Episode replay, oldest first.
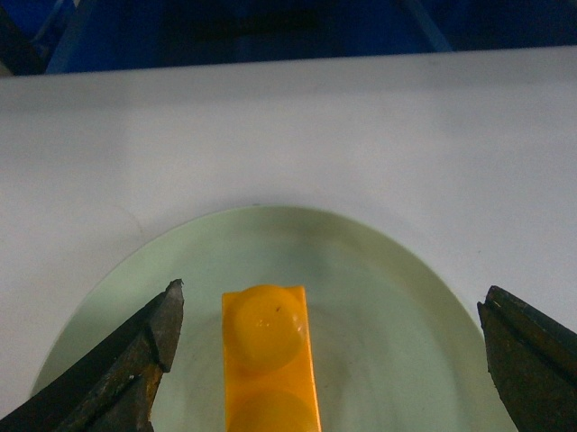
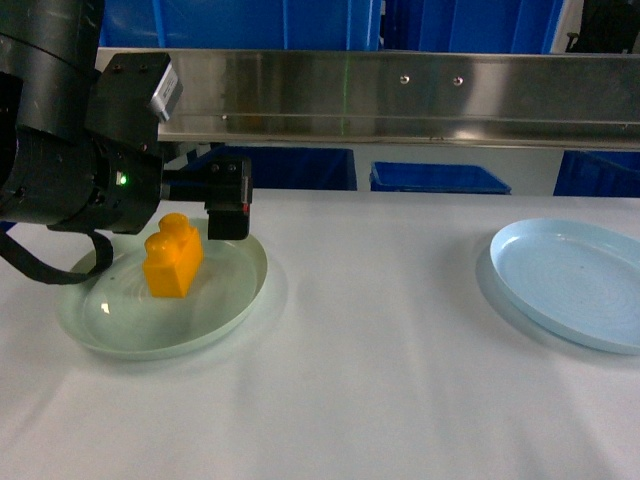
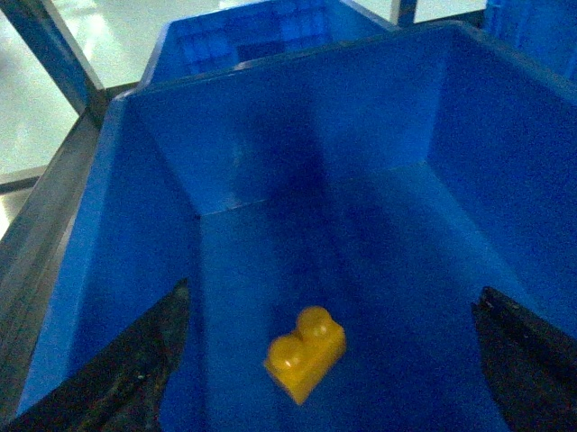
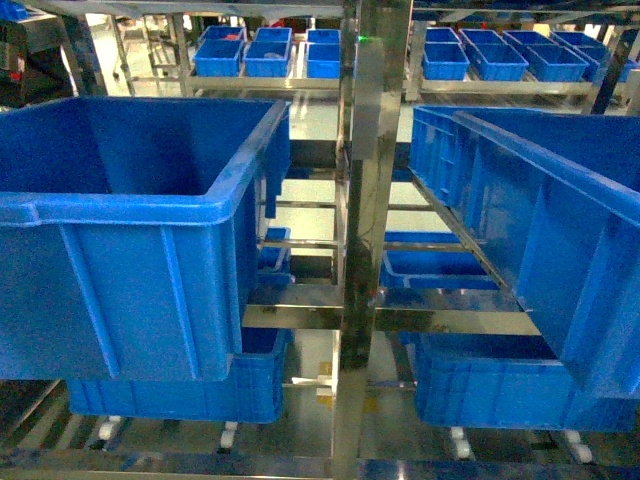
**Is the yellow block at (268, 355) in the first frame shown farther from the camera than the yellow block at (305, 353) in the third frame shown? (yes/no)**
no

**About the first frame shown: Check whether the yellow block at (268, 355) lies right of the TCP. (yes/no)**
no

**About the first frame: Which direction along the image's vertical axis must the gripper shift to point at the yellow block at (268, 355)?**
down

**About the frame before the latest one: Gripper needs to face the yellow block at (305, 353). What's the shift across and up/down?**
left: 0.001 m, then down: 0.154 m

